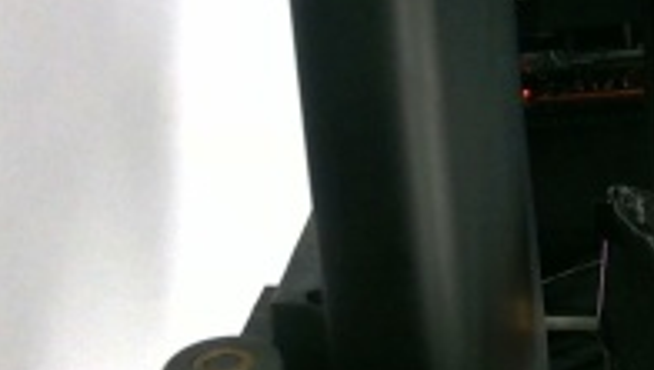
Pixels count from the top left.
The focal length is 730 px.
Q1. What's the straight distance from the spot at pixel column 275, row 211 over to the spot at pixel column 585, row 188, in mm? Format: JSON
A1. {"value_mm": 1611}

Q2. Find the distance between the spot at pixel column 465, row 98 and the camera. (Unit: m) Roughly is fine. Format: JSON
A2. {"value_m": 0.06}

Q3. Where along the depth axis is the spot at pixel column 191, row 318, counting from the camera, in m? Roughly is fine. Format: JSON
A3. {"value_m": 0.22}

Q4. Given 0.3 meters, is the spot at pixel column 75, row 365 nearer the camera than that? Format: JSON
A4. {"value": true}

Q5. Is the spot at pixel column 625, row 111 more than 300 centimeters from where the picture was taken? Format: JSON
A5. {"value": false}

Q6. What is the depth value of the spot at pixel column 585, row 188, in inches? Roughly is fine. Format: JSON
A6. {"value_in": 68}

